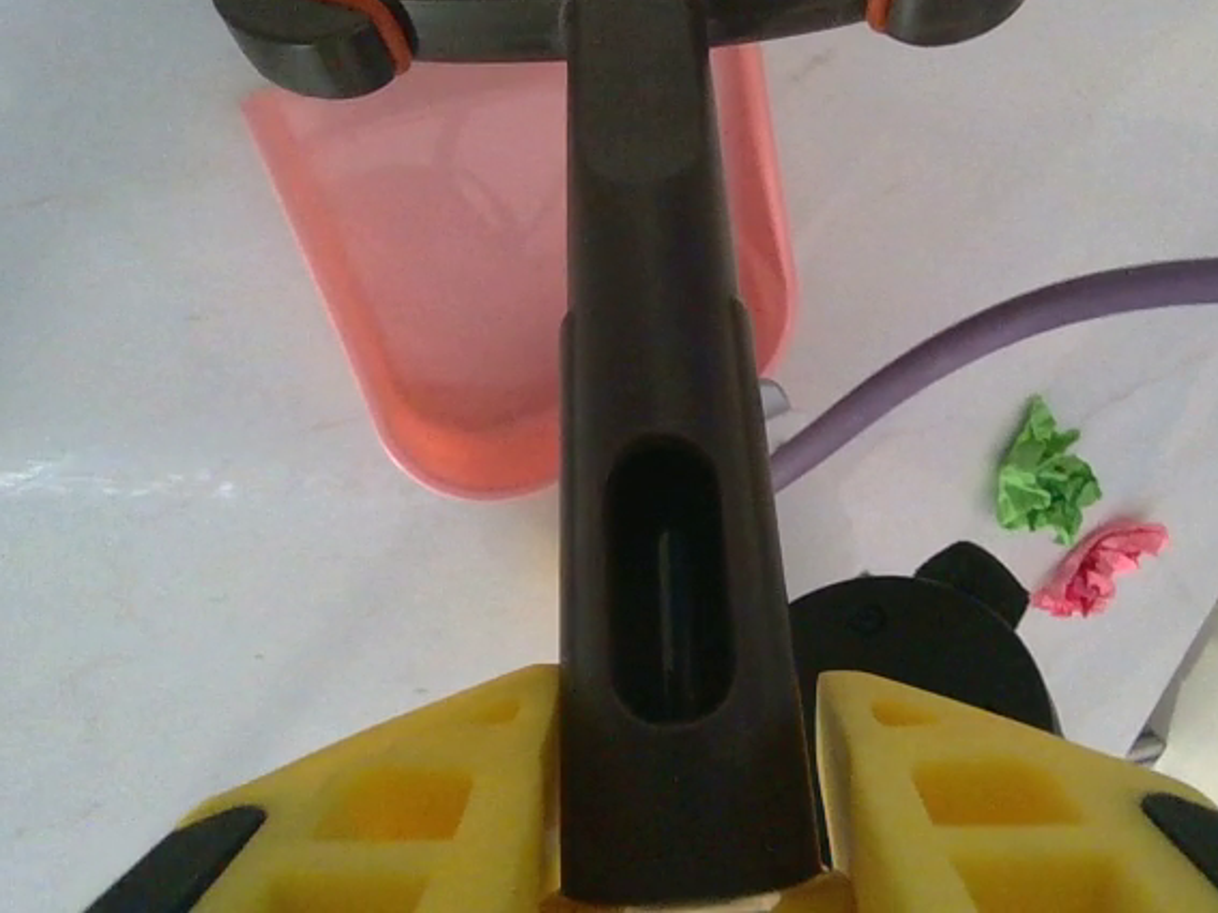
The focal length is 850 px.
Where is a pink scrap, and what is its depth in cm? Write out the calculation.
Pixel: (1100, 566)
Opposite edges: (1053, 615), (1144, 520)
Size in the image = sqrt((1144 - 1053)^2 + (615 - 520)^2) = 132 px
Actual size: about 8.1 cm
Distance from the camera = focal length * actual size / size in the image = 850 * 8.1 / 132 = 52.2 cm
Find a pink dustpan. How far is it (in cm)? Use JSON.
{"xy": [508, 248], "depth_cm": 25.5}
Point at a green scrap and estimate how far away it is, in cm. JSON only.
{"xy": [1049, 473], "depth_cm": 40.9}
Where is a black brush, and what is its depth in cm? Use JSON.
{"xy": [660, 417], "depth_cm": 9.2}
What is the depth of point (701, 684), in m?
0.087
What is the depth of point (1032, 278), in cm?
37.4
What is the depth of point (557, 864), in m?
0.078
